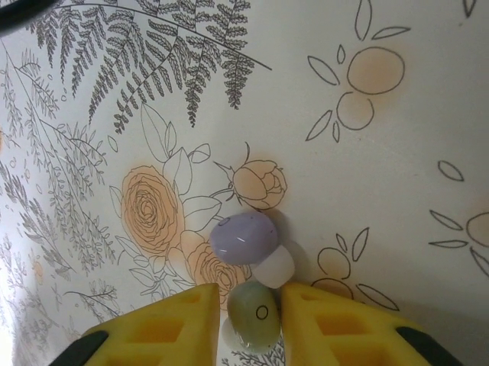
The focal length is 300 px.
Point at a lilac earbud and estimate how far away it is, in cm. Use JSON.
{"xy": [245, 238], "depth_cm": 8.5}
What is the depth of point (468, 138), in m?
0.062
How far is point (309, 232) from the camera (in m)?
0.087
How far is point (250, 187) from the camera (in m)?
0.096
